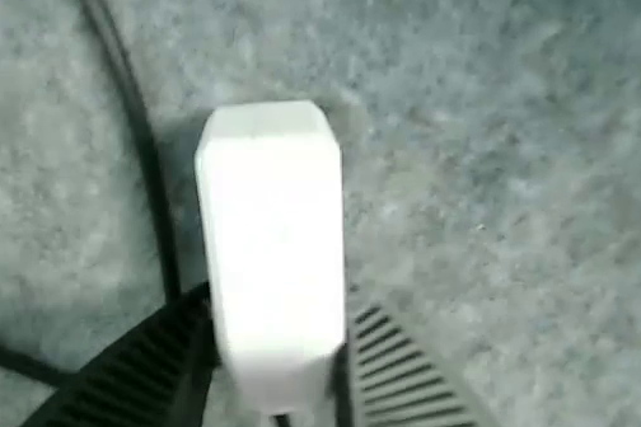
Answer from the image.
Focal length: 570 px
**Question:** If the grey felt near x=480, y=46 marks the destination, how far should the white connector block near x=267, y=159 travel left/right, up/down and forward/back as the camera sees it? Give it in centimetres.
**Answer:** right 3.6, up 2.0, forward 1.1

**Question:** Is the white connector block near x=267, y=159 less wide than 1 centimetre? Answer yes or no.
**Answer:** No.

